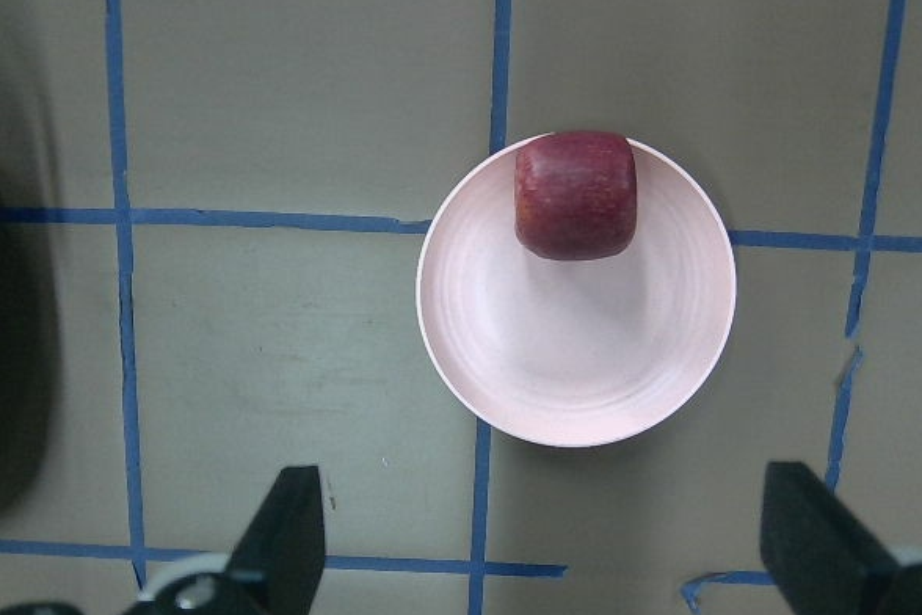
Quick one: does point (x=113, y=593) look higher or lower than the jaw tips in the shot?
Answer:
Lower.
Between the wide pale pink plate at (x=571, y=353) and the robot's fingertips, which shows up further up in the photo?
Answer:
The wide pale pink plate at (x=571, y=353).
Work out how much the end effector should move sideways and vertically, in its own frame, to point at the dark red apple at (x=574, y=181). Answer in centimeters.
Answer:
2.9 centimeters right, then 5.5 centimeters up.
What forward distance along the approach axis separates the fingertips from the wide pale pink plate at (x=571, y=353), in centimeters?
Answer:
About 31.4 centimeters.
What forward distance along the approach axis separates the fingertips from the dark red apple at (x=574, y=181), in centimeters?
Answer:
About 24.3 centimeters.
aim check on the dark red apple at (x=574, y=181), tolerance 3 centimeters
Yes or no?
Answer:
No.
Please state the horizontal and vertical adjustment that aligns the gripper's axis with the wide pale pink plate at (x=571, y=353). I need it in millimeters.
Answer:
36 millimeters right, then 58 millimeters down.
